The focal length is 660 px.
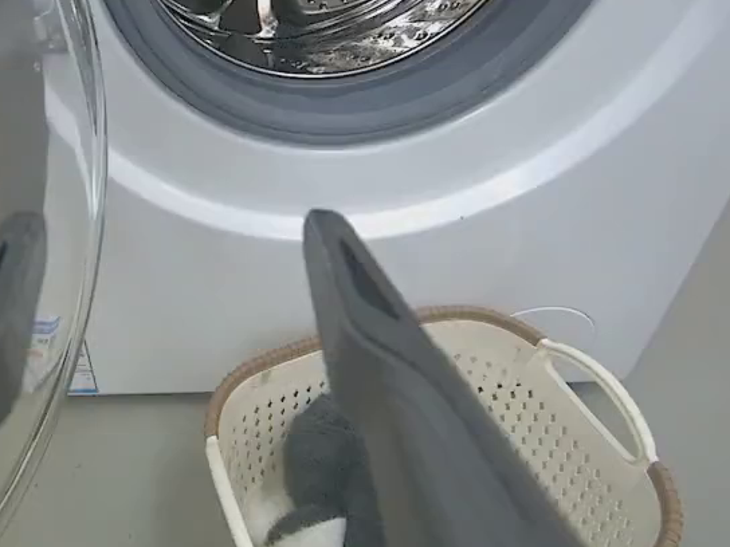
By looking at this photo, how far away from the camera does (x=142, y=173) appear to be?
1.564 ft

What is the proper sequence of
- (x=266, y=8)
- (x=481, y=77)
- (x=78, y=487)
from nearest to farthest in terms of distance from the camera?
(x=481, y=77) < (x=78, y=487) < (x=266, y=8)

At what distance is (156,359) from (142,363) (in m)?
0.015

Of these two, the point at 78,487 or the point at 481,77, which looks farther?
the point at 78,487

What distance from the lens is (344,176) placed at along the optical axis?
517mm

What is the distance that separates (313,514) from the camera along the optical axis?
21.44 inches

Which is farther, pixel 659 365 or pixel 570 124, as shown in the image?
pixel 659 365

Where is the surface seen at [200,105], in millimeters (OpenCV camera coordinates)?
(-114, -119, 450)

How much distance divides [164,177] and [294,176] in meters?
0.101

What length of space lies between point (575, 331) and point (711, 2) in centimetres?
30.7

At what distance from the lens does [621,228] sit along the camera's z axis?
0.587 metres

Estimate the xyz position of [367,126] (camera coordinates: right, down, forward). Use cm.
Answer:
(0.2, -10.8, 49.3)

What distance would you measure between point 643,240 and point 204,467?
1.414 ft

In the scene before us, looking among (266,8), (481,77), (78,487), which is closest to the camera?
(481,77)

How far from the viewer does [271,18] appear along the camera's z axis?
0.791 metres

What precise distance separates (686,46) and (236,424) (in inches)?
16.55

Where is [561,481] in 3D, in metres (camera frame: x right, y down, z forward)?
(0.149, 0.164, 0.599)

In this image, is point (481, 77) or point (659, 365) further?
point (659, 365)

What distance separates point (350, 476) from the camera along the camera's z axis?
53.5 cm

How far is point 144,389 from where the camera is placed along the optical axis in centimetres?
64.2

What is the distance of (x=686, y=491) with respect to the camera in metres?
0.695

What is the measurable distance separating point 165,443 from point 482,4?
19.15 inches

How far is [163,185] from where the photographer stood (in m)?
0.487
